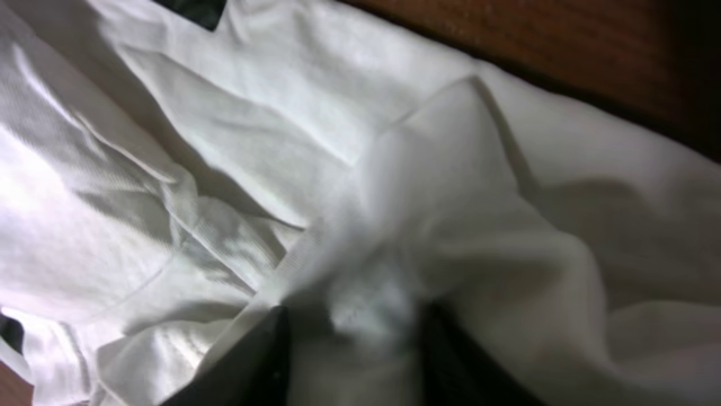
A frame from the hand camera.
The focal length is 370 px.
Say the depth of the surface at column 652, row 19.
Its depth is about 7.6 cm.
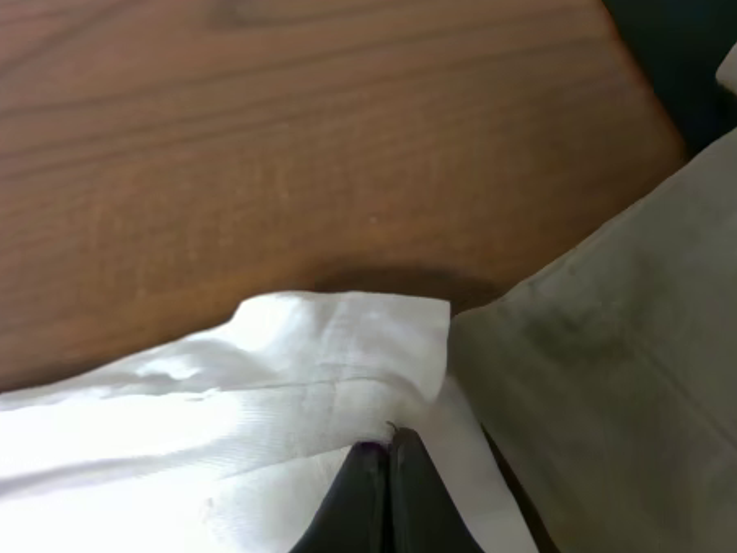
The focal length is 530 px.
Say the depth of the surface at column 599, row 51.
Its depth is about 17.2 cm.
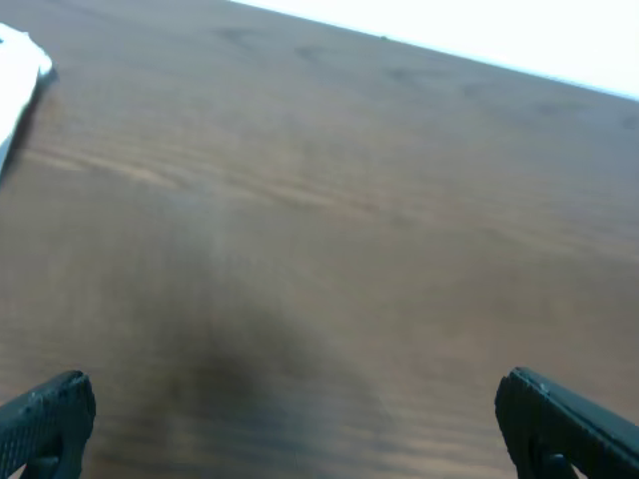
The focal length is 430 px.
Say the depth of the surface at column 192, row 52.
Its depth is about 41.8 cm.
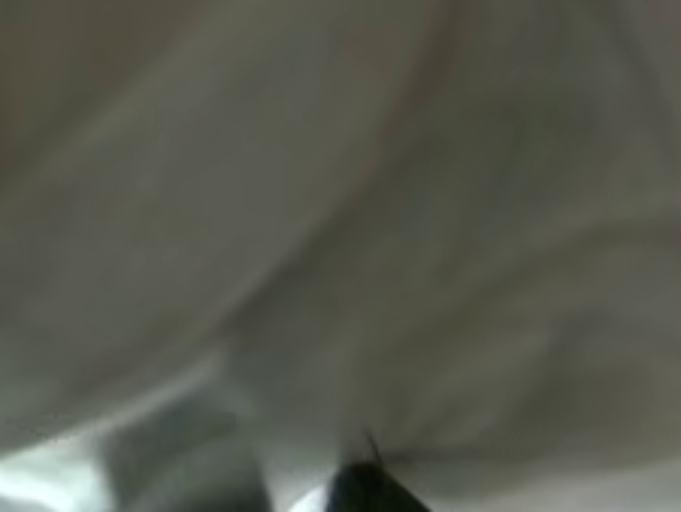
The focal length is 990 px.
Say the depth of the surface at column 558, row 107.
Its depth is about 9.0 cm.
